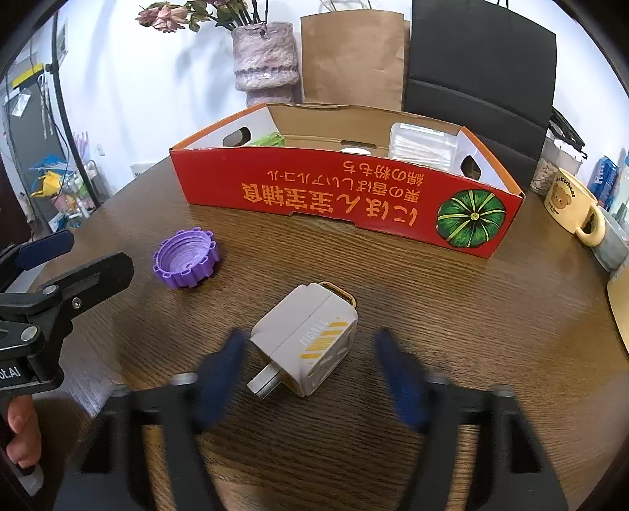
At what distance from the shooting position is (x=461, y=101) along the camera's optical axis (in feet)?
0.827

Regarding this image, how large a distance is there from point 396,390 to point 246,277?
0.422ft

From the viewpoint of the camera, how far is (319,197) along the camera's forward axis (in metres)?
0.190

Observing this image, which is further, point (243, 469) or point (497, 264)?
point (497, 264)

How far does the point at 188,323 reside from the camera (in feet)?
0.477

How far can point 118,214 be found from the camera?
0.837 ft

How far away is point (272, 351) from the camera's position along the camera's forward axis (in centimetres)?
9.4

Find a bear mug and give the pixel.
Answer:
(572,204)

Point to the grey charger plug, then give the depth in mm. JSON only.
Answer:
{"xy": [311, 340], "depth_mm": 96}

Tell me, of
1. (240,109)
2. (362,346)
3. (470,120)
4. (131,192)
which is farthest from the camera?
(240,109)

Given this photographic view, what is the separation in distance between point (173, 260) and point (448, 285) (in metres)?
0.214

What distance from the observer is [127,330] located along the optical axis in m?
0.139

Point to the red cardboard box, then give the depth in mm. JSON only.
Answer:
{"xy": [346, 197], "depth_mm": 182}

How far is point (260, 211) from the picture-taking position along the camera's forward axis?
0.225 meters

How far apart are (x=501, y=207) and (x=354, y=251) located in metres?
0.125

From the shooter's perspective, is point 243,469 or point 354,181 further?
point 354,181

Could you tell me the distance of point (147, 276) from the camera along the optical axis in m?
0.175

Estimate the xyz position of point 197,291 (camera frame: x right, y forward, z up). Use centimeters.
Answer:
(-8.3, 16.3, -1.9)

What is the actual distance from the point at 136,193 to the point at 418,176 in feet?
1.242

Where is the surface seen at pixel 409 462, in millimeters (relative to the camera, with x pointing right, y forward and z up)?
(50, 85, -100)
